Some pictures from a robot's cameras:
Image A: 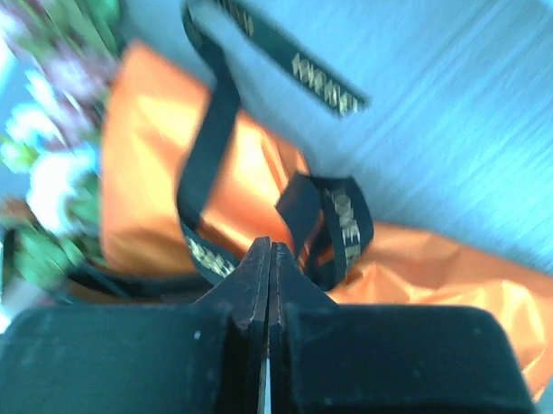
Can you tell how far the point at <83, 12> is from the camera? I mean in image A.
about 311 millimetres
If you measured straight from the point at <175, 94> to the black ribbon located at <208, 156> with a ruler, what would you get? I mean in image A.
about 57 millimetres
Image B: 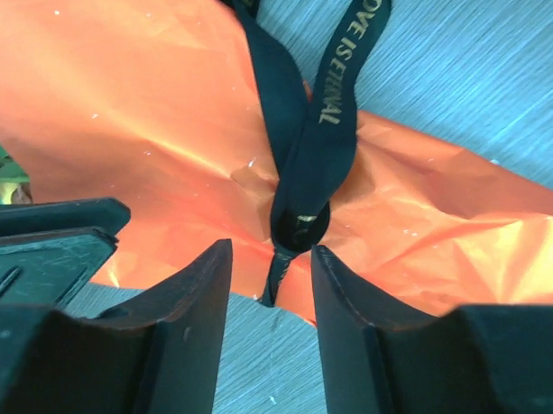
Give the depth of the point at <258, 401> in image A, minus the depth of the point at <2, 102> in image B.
-167 millimetres
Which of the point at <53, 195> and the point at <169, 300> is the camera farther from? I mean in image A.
the point at <53, 195>
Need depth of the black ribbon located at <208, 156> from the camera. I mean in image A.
about 246 millimetres
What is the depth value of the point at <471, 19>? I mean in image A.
about 247 millimetres
